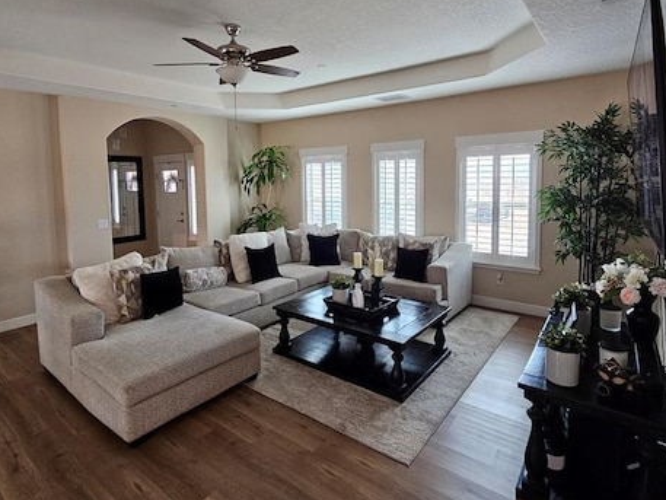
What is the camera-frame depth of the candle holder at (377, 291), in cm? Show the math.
Edges: (377, 277), (375, 307)
True size parallel to the image plane ≈ 27.8 cm
Apparent size = √((377 − 375)² + (307 − 277)²) = 30 px
Focal length ≈ 390 px
Depth = focal length × true size ÷ apparent size = 390 × 27.8 ÷ 30 = 361.4 cm
